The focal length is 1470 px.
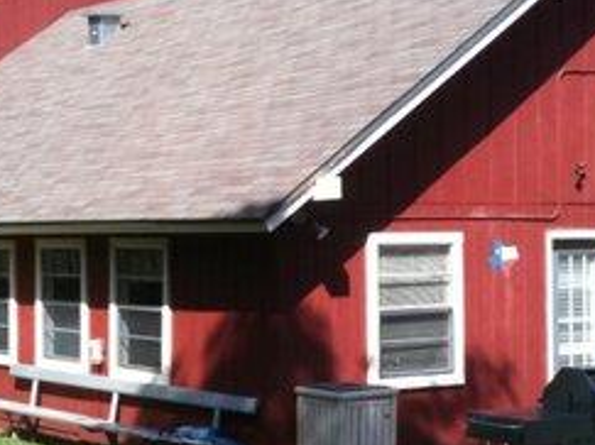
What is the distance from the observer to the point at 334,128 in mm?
13310

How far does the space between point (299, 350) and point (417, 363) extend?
1.42 m

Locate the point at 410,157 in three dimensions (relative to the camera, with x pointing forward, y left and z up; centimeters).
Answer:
(1408, -107, 62)

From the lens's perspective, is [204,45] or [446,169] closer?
[446,169]

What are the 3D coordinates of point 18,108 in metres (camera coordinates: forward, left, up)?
(20.59, 3.92, 1.60)

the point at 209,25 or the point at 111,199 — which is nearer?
the point at 111,199

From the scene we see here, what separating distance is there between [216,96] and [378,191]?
312 cm

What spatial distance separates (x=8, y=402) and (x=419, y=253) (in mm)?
5608

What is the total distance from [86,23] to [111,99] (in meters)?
4.77

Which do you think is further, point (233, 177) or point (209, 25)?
point (209, 25)

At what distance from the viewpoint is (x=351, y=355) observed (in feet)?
44.8

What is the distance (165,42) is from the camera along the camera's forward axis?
19.6 meters

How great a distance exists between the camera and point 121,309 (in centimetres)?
1548

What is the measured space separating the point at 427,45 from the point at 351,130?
1.60 m

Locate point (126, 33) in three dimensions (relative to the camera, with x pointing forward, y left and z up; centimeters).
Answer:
(2131, 249, 275)

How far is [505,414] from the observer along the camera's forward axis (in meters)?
10.9

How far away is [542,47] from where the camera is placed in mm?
15133

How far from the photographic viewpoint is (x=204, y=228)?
12.9 meters

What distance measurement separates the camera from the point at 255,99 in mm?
15414

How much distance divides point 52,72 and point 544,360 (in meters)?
9.62

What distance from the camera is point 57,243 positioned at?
53.9 feet
